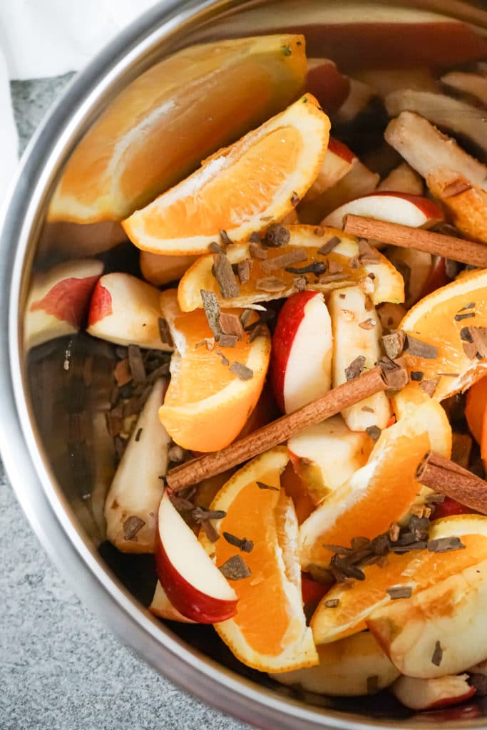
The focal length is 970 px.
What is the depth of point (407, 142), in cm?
33.4
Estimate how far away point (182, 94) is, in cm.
30.3
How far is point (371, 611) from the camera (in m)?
0.30
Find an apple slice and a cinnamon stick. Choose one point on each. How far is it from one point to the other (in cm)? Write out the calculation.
Apple slice: pixel (140, 481), depth ≈ 31.6 cm
Cinnamon stick: pixel (278, 429), depth ≈ 31.0 cm
Gap in the image plane ≈ 4.8 cm
Depth gap = 31.6 − 31.0 = 0.6 cm
Total distance = √(gap in the image plane² + depth gap²) = √(4.8² + 0.6²) = 4.8 cm
